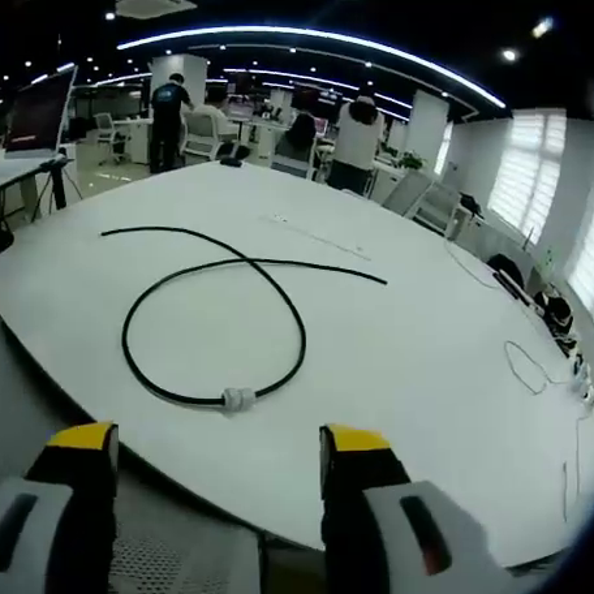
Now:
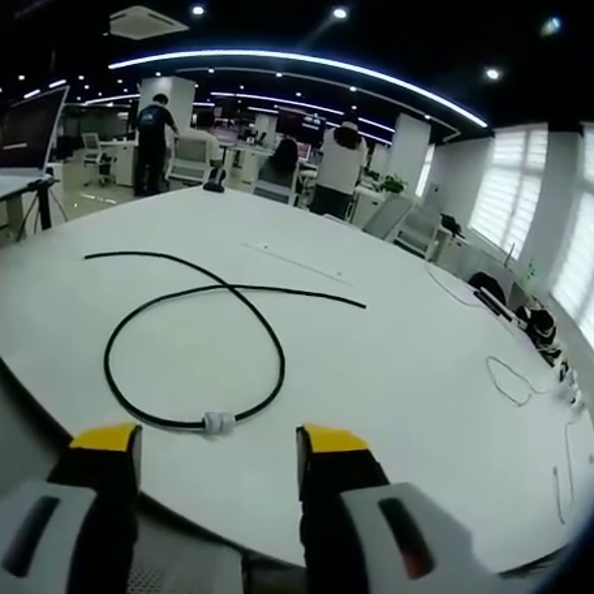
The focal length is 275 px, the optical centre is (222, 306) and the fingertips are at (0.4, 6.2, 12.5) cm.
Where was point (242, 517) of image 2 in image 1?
[261, 499]
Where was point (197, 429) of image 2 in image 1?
[216, 405]
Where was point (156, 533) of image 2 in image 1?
[174, 514]
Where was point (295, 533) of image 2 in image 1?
[316, 527]
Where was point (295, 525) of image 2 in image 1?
[316, 520]
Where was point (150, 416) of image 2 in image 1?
[169, 392]
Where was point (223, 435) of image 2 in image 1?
[243, 412]
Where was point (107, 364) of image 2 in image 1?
[125, 340]
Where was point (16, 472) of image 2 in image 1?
[29, 450]
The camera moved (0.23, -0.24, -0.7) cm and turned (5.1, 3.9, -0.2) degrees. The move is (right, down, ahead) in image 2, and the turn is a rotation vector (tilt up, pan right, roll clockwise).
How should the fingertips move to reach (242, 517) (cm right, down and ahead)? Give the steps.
Match in image 1: (261, 499)
Lens distortion: too large to triangulate
Depth by eye ≈ 19.1 cm
Right of the camera ≈ 1.9 cm
Down from the camera ≈ 18.8 cm
Offset = (right, down, depth) − fingertips = (1.9, 18.8, 19.1) − (0.4, 6.2, 12.5) = (1.5, 12.6, 6.6) cm
Between the fingers? no
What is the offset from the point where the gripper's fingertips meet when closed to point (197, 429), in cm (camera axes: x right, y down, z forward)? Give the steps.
Match in image 1: (216, 405)
Lens distortion: small
Corrected for the turn = (216, 405) rotated by (-5.1, -3.9, 0.2) degrees = (196, 434)
Parallax in y = 434 − 429 = 5 px, too small to triangulate
Depth by eye ≈ 26.4 cm
Right of the camera ≈ -2.6 cm
Down from the camera ≈ 12.7 cm
Offset = (right, down, depth) − fingertips = (-2.6, 12.7, 26.4) − (0.4, 6.2, 12.5) = (-3.0, 6.5, 13.9) cm
Between the fingers? no
